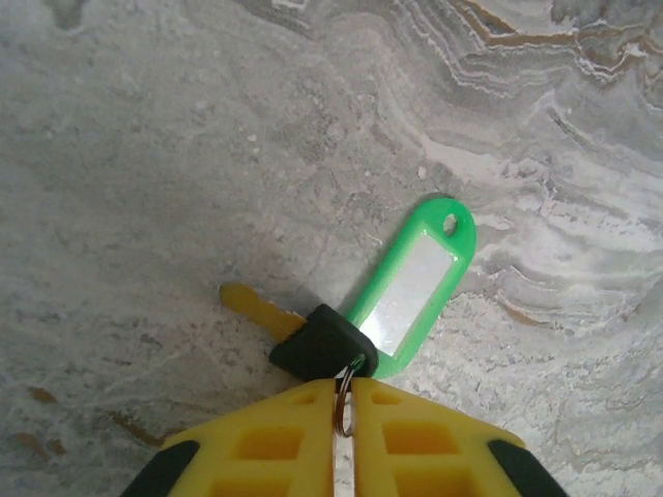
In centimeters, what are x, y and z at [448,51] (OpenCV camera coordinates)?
(2.6, -4.6, 9.3)

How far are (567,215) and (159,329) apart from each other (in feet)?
0.383

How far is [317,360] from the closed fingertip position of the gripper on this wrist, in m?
0.012

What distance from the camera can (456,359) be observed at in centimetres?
11.5

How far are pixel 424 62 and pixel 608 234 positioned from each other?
0.091m

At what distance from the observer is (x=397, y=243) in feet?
0.319

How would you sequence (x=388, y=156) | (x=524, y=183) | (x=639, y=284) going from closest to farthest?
(x=388, y=156)
(x=524, y=183)
(x=639, y=284)

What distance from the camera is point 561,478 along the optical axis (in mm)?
153

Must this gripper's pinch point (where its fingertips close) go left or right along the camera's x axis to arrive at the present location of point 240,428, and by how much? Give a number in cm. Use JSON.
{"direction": "left", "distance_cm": 1.7}

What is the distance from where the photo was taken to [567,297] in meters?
0.131

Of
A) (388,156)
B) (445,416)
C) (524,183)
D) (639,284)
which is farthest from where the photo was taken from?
(639,284)

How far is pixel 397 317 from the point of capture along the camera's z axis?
3.97 inches

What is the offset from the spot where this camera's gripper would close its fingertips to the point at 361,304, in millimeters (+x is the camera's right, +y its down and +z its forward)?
(4, -22, 3)

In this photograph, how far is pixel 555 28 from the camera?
0.348 ft

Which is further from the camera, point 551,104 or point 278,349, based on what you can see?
point 551,104

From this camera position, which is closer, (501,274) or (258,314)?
(258,314)

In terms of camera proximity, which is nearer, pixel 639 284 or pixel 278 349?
pixel 278 349

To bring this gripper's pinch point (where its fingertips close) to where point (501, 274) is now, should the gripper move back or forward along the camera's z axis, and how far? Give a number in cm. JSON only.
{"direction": "forward", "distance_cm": 2.3}

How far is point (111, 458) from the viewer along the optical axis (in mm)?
79

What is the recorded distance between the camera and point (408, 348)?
10.5cm

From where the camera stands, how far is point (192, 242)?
3.03 inches

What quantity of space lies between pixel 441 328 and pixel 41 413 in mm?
90

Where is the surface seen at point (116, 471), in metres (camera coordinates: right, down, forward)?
(-0.044, 0.044, 0.080)

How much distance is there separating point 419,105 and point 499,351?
77 mm

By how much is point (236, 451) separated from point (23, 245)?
0.158 feet

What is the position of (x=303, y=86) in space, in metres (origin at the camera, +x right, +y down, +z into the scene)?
(-0.007, -0.032, 0.080)
